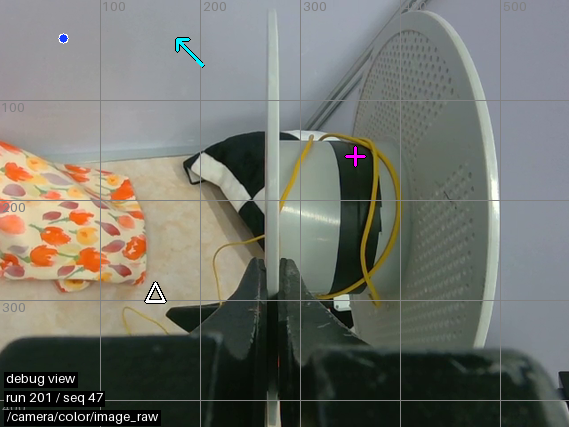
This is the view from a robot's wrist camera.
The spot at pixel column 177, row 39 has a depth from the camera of sixty-one centimetres.
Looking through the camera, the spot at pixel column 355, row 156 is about seventeen centimetres away.
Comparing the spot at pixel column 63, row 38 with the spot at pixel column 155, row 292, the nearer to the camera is the spot at pixel column 63, row 38.
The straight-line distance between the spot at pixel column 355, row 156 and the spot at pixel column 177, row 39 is fifty-five centimetres.
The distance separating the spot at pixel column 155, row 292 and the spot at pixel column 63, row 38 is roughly forty centimetres.
